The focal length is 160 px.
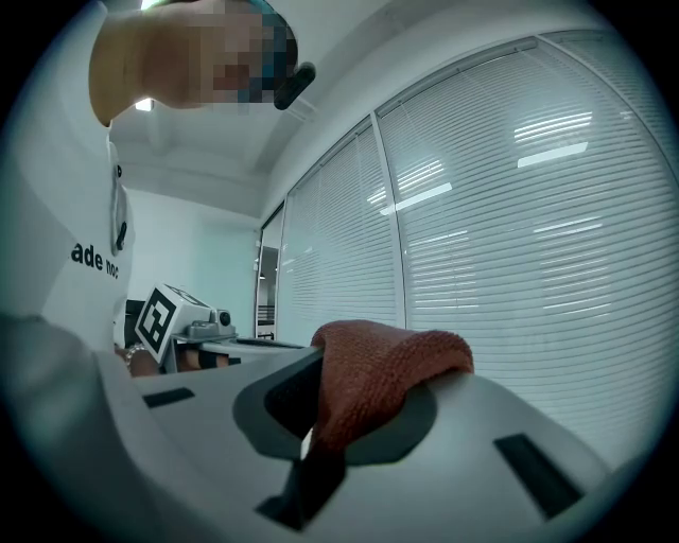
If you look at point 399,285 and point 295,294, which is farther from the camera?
point 295,294

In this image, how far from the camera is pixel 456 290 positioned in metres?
0.400

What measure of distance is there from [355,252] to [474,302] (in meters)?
0.488

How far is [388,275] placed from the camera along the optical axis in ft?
1.882

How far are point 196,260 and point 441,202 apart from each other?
7.291 ft

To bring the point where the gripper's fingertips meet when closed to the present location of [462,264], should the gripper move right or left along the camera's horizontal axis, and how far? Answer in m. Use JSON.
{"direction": "right", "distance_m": 0.356}

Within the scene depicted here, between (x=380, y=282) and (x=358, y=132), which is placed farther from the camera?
(x=358, y=132)

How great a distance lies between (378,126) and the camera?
2.098ft

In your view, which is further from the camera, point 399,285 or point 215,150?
point 215,150

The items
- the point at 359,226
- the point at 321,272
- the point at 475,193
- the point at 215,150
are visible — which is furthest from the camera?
the point at 215,150

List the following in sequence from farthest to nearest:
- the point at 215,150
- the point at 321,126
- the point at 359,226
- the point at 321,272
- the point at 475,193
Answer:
the point at 215,150 > the point at 321,126 > the point at 321,272 > the point at 359,226 > the point at 475,193

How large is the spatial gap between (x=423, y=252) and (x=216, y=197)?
7.660ft

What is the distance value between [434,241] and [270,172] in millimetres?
2426

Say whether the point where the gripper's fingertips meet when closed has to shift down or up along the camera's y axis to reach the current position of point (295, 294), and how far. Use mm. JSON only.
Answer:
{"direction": "down", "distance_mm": 119}

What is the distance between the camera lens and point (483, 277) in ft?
1.140

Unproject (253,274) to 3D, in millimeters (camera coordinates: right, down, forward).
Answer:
(-1086, 62, 1857)

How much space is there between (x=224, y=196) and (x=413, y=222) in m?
2.249

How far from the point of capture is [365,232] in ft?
2.231

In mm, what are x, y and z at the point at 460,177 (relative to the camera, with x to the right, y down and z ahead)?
(382, -290, 395)

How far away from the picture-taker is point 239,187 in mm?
1824

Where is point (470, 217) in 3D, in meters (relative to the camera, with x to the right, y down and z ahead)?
(0.380, -0.149, 0.380)

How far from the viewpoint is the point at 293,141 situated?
4.902 feet

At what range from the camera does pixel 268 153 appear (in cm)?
172.7

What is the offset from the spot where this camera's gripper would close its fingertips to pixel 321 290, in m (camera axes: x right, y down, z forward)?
(-0.091, 0.060, 0.751)

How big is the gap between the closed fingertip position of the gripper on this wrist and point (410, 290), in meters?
0.468

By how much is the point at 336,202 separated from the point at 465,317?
2.596ft

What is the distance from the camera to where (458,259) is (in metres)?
0.403
